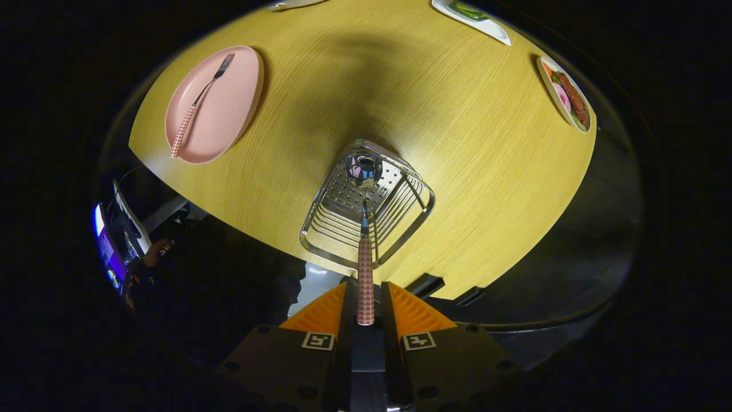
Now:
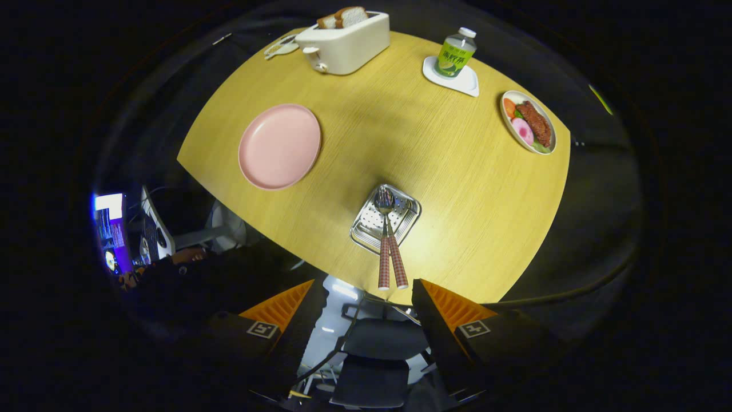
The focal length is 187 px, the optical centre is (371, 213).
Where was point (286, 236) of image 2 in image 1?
[235, 215]
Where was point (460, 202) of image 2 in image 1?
[479, 169]
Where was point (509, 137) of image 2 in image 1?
[547, 99]
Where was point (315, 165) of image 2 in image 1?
[254, 113]
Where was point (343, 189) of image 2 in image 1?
[299, 146]
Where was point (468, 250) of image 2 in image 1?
[475, 231]
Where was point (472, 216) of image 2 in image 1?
[490, 190]
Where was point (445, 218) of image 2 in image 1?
[455, 190]
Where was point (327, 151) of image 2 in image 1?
[271, 90]
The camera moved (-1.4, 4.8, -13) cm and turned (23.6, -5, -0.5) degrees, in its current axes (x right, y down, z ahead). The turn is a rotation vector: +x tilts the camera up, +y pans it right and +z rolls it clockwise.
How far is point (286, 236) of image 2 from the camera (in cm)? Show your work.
In image 1: (235, 215)
Lens distortion: too large to triangulate
Depth ≈ 37.1 cm
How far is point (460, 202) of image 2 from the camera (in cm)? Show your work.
In image 1: (479, 169)
Lens distortion: too large to triangulate
Depth ≈ 33.6 cm
